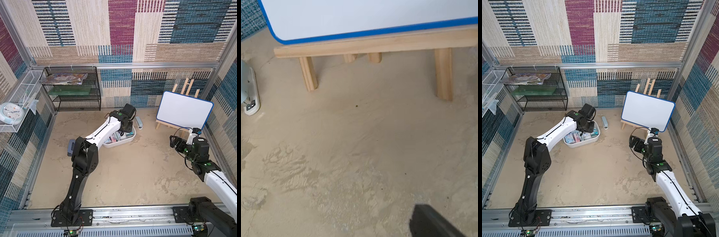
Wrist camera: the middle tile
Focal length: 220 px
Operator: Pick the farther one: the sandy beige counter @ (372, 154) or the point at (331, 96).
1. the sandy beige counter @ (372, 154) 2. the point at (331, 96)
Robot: 2
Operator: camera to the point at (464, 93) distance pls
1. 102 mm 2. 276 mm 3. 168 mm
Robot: 2
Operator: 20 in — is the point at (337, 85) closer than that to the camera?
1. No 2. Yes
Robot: 2
